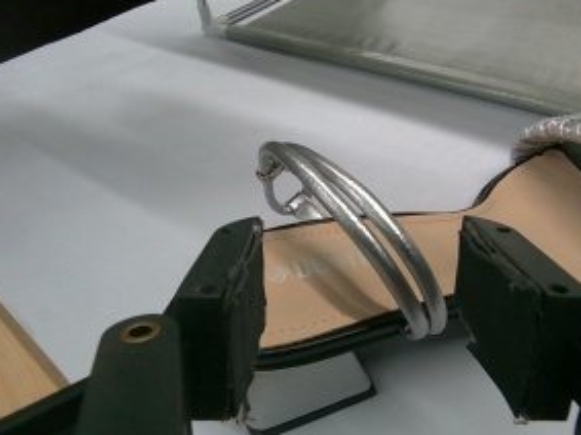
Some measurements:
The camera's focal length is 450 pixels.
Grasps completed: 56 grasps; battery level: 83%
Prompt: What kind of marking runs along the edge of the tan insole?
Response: A line of stitching

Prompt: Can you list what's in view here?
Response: A sandal with a tan insole and silver straps, two dark gripper jaws, a white surface, and a grey panel with a pale frame at the back.

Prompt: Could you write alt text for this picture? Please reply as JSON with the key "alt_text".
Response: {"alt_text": "Dark gripper jaws on either side of a sandal with silver straps and a tan insole, on a white surface."}

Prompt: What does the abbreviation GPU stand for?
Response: Graphics processing unit

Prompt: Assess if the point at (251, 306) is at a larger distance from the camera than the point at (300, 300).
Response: No

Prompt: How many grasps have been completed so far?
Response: 56 grasps

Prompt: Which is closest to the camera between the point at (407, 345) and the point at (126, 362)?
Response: point at (126, 362)

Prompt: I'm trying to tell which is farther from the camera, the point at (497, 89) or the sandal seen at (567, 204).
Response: point at (497, 89)

